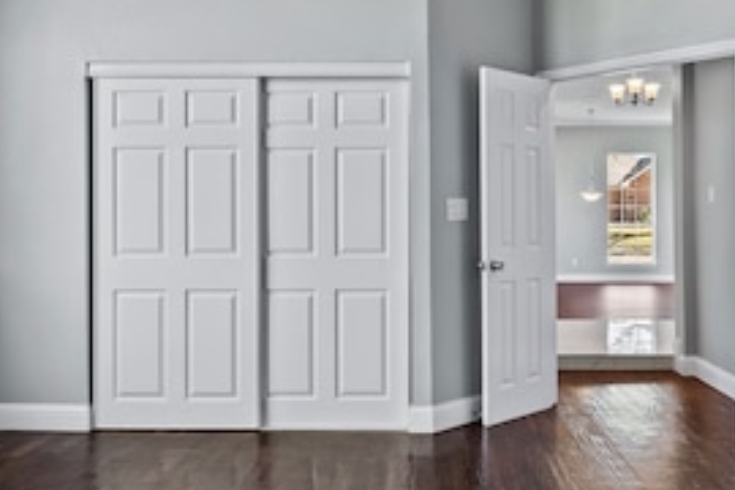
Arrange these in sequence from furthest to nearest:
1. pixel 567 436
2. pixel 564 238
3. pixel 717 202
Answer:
pixel 564 238
pixel 717 202
pixel 567 436

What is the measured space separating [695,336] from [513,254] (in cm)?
244

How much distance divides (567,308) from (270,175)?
28.3ft

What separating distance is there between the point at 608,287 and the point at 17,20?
1013 cm

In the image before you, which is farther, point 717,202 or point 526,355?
point 717,202

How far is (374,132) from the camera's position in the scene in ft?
17.8

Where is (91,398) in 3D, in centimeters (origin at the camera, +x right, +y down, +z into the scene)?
(-157, 88, 553)

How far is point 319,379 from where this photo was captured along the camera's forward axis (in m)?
5.48

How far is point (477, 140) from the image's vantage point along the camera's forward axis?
5.58 meters

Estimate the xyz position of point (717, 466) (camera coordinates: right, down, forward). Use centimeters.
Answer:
(171, 108, 448)

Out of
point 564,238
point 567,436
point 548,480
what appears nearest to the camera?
point 548,480

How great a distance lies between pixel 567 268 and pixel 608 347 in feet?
19.9

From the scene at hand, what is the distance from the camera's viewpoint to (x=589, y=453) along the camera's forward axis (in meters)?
4.79

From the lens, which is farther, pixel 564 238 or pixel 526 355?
pixel 564 238

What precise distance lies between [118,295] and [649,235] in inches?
409

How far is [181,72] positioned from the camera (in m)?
5.43

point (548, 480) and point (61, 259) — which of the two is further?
point (61, 259)

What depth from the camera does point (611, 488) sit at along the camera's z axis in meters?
4.14

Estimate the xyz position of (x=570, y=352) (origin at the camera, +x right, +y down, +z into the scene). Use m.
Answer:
(1.76, 0.93, 8.02)

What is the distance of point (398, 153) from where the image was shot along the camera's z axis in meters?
5.41

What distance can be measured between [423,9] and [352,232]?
1.33 m

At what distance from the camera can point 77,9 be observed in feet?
18.0

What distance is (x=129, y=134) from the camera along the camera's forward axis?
5.50m
